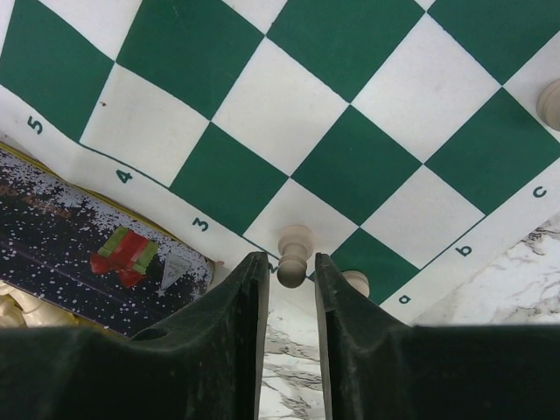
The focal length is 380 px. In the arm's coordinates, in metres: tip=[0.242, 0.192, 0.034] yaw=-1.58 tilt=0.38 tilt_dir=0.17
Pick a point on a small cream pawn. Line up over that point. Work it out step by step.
Small cream pawn: pixel (297, 238)
Where the gripper would land: (290, 260)
Gap right in the image ≈ 0.002 m
Gap up in the image ≈ 0.001 m
Image right, in the arm's axes = (cos(yaw), sin(yaw)) = (cos(-1.58), sin(-1.58)) = (-0.009, -1.000)
Image up, in the arm's axes = (-sin(yaw), cos(yaw)) = (1.000, -0.009)
Move = gap right · image right + gap up · image up = 0.002 · (-0.009, -1.000) + 0.001 · (1.000, -0.009) = (0.001, -0.002) m
Goal = tip + move = (0.242, 0.192) + (0.001, -0.002) = (0.243, 0.190) m
Distance to move = √(0.001² + (-0.002)²) = 0.002 m
Lined up to begin with (within 0.02 m)? 0.002 < 0.02, so yes
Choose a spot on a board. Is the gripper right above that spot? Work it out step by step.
Board: pixel (254, 115)
Where the gripper would land: (290, 260)
Gap right in the image ≈ -0.013 m
Gap up in the image ≈ 0.053 m
Image right, in the arm's axes = (cos(yaw), sin(yaw)) = (cos(-1.58), sin(-1.58)) = (-0.009, -1.000)
Image up, in the arm's axes = (-sin(yaw), cos(yaw)) = (1.000, -0.009)
Move = gap right · image right + gap up · image up = -0.013 · (-0.009, -1.000) + 0.053 · (1.000, -0.009) = (0.053, 0.013) m
Goal = tip + move = (0.242, 0.192) + (0.053, 0.013) = (0.295, 0.205) m
Distance to move = √(0.053² + 0.013²) = 0.055 m
Lined up (within 0.02 m)? 0.055 ≥ 0.02, so no
